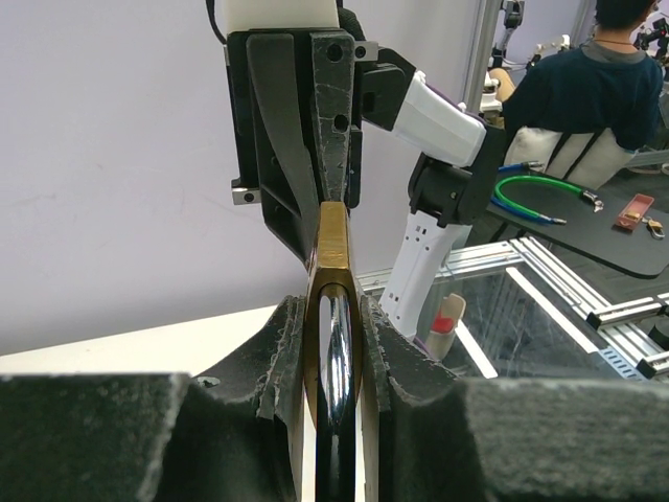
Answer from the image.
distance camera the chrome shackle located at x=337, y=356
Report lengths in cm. 9.7 centimetres
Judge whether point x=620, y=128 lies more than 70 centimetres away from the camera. yep
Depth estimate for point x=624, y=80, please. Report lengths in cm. 147.1 centimetres
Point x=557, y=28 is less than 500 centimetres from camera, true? yep
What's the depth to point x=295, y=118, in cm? 19.7 centimetres
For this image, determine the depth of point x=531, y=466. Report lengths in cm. 2.9 centimetres
